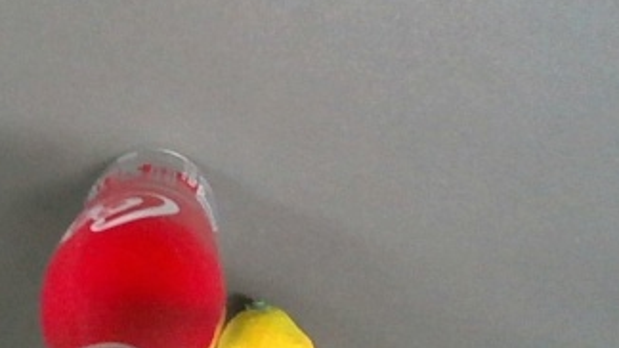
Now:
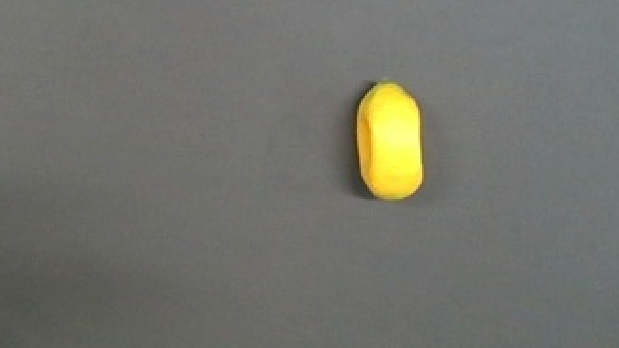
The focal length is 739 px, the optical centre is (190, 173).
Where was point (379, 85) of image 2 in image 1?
[252, 309]
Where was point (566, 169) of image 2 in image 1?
out of view
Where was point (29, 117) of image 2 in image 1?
out of view
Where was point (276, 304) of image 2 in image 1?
out of view
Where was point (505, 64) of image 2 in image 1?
[471, 265]
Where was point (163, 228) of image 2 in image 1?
out of view
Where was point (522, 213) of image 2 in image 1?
out of view
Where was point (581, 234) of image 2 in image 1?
out of view
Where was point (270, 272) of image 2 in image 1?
out of view
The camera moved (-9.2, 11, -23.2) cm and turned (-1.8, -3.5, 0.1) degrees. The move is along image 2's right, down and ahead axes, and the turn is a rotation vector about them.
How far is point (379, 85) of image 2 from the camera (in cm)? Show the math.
In image 1: (252, 309)
Lens distortion: small
With the camera's turn undone = (252, 309) rotated by (1.8, 3.5, -0.1) degrees = (298, 286)
Parallax in y = 286 - 85 = 201 px
Pixels from centre = 286 - 173 = 113 px
Depth = (focal length * move down - pixels from centre * move ahead) / parallax = (739 * 11 - 113 * (-23.2)) / 201 = (8129 - (-2621.6)) / 201 = 10750.6 / 201 = 53.5 cm
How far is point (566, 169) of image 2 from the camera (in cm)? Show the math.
In image 1: out of view, so can't triangulate
Depth: about 55.8 cm
